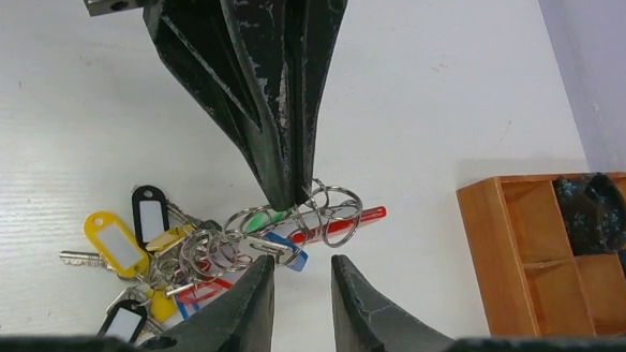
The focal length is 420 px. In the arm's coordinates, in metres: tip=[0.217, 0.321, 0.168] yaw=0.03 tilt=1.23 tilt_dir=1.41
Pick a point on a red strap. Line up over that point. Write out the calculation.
Red strap: pixel (343, 224)
Spot straight below the gripper: (195, 300)
Offset right in the image ≈ 0.025 m
Offset up in the image ≈ 0.019 m
Image right, in the arm's axes = (cos(yaw), sin(yaw)) = (cos(0.03), sin(0.03)) = (1.000, 0.030)
Image up, in the arm's axes = (-sin(yaw), cos(yaw)) = (-0.030, 1.000)
Move = offset right × image right + offset up × image up = 0.025 × (1.000, 0.030) + 0.019 × (-0.030, 1.000) = (0.024, 0.020) m
Goal = tip + move = (0.217, 0.321) + (0.024, 0.020) = (0.241, 0.341) m
Distance to move = √(0.024² + 0.020²) = 0.031 m
Already lined up (within 0.02 m)? 0.031 ≥ 0.02, so no
